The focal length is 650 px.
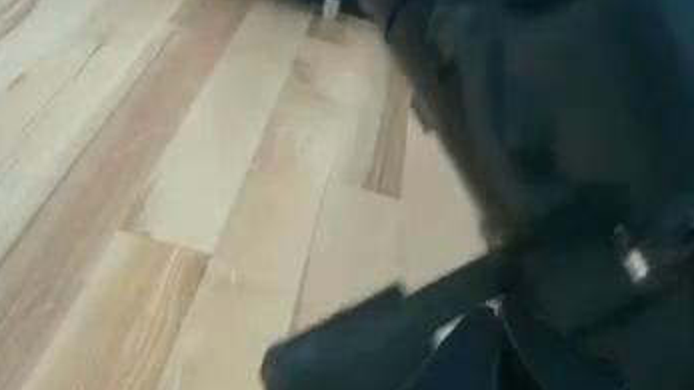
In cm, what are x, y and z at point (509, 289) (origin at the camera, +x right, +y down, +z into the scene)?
(3.6, 2.1, 14.0)

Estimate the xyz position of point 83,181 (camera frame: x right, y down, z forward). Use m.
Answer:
(-0.127, -0.006, 0.339)

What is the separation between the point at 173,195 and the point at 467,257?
0.16m

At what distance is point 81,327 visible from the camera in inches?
10.91

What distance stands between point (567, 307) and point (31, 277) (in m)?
0.24

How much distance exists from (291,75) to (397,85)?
0.08 metres

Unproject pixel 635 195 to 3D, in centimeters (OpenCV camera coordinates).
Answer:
(5.6, 0.0, 11.9)

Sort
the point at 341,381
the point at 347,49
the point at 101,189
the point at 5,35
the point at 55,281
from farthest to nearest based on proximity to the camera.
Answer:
the point at 347,49, the point at 5,35, the point at 101,189, the point at 55,281, the point at 341,381

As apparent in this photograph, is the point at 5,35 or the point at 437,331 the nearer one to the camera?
the point at 437,331

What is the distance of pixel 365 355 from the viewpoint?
0.13m

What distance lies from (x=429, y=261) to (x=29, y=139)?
8.38 inches

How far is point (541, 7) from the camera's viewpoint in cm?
13.7

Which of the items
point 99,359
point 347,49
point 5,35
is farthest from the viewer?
point 347,49

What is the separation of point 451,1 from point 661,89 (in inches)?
2.36

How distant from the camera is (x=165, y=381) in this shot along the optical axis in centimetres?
26.7

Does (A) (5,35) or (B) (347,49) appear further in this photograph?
(B) (347,49)

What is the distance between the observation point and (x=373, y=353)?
0.417 feet

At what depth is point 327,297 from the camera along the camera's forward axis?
0.32 metres

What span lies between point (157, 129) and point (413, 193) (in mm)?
150

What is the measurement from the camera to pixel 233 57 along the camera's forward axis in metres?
0.46

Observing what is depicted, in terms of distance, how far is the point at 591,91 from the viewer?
0.378 ft

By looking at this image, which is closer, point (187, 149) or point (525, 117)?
point (525, 117)

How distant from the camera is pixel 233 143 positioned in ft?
1.27
